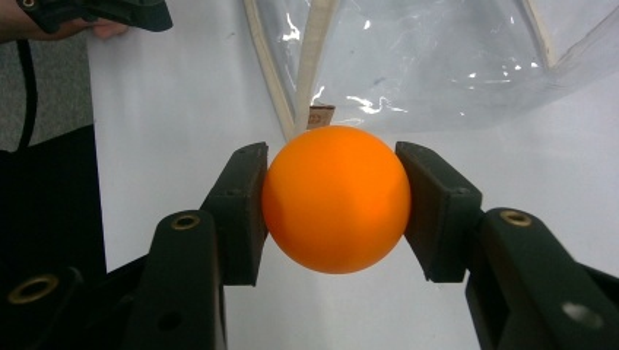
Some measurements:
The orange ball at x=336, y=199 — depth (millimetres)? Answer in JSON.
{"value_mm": 84}

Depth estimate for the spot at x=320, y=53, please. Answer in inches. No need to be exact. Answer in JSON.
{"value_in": 6}

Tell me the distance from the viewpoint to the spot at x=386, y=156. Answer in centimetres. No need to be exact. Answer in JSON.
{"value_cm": 9}

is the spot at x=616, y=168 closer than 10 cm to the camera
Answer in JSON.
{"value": false}

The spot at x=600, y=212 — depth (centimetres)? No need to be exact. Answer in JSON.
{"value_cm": 25}

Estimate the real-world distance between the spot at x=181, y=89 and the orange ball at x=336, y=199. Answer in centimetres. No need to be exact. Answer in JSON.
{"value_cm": 24}

